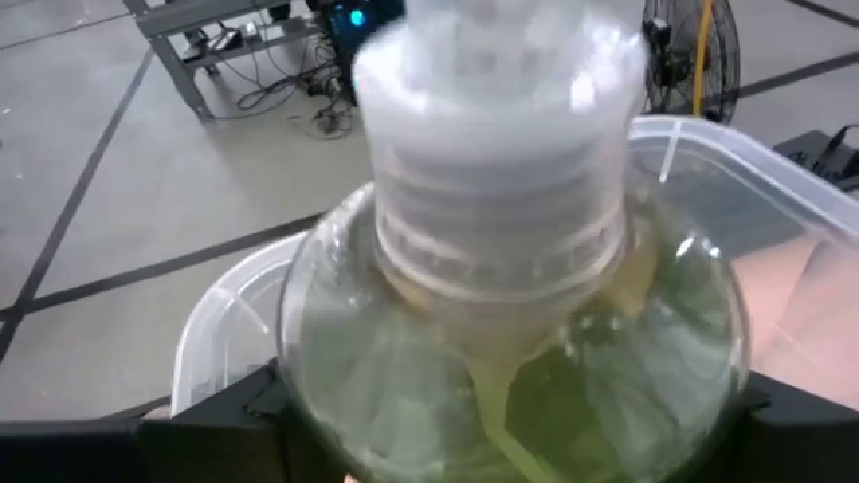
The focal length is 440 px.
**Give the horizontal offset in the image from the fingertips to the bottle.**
Right: 0.2 cm

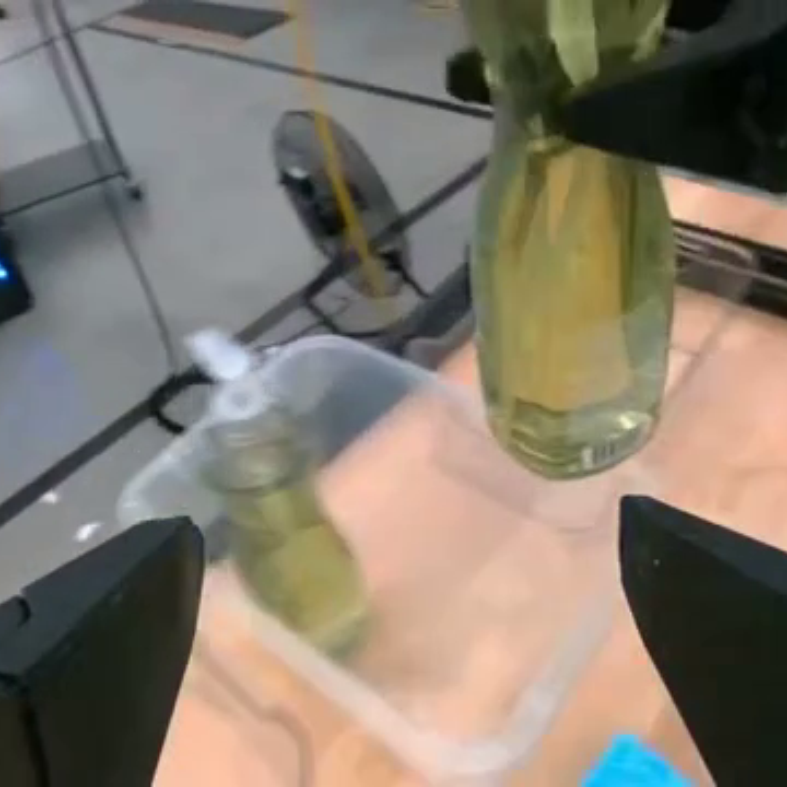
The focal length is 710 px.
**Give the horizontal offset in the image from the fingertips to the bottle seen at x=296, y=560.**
Left: 3.5 cm

